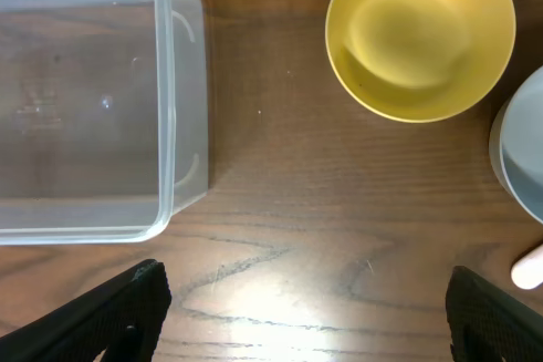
In which horizontal direction must the yellow bowl at (421, 24) be translated to be centred in the frame?
A: right B: left
B
To end up at the container at (80, 66), should the yellow bowl at (421, 24) be nudged left or right?
A: right B: left
B
Moving 16 centimetres along the pointing direction, do the gripper's fingertips overshoot the container at (80, 66)?
A: No B: Yes
A
